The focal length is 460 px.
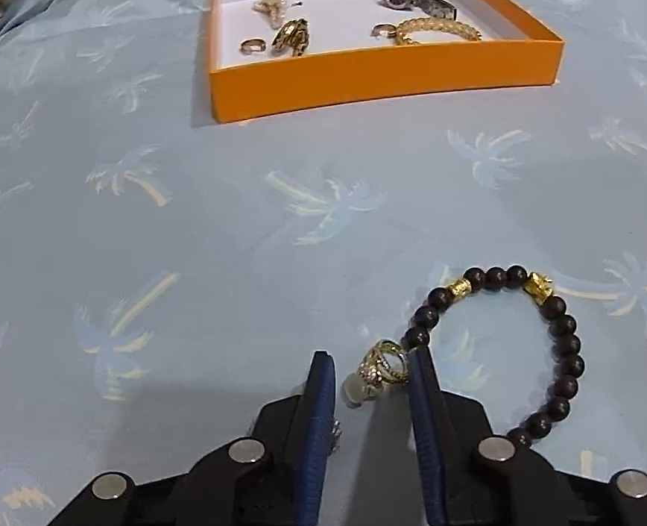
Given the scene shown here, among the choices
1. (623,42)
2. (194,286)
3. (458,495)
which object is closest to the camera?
(458,495)

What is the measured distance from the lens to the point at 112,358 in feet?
0.474

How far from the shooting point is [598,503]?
0.205ft

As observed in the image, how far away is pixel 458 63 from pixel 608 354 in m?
0.174

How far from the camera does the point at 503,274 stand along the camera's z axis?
152mm

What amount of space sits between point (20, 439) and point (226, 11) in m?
0.346

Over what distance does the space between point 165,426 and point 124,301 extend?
53mm

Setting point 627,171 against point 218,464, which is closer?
point 218,464

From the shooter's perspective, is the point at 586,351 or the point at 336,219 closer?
the point at 586,351

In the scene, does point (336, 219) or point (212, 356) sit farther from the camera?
point (336, 219)

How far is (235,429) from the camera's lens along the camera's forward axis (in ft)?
0.419

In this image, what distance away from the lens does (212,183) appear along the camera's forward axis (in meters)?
0.200

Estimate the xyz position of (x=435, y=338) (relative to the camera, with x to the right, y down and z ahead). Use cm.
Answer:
(3.6, 2.5, 14.4)

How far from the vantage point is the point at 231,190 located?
196mm

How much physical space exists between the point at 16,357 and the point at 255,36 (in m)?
0.263

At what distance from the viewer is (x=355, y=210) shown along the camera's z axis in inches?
7.24

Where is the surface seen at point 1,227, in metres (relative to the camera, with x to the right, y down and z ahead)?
(-0.165, -0.016, 0.191)

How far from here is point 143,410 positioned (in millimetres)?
132

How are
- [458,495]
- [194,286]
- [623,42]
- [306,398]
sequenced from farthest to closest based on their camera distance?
[623,42], [194,286], [306,398], [458,495]

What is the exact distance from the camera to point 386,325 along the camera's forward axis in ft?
0.485

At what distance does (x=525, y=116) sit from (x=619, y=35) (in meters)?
0.212

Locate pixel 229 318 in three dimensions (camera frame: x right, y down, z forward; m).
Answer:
(-0.032, 0.019, 0.154)

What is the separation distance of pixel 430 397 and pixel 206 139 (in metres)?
0.178
